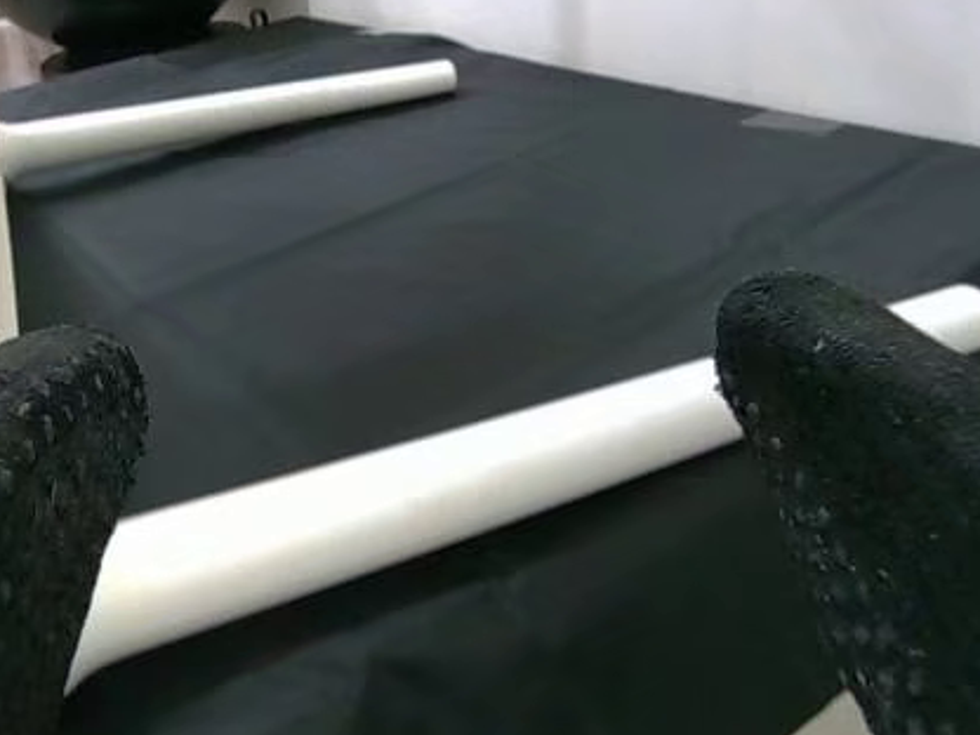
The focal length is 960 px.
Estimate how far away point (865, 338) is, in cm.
8.2
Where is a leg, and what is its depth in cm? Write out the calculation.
Location: (434, 486)
Endpoints: (369, 456), (407, 560)
Apparent size = √((407 - 369)² + (560 - 456)²) = 111 px
Real size ≈ 3.2 cm
Depth = focal length × real size / apparent size = 960 × 3.2 / 111 = 27.7 cm
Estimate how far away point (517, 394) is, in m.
0.372
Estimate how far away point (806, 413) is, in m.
0.085
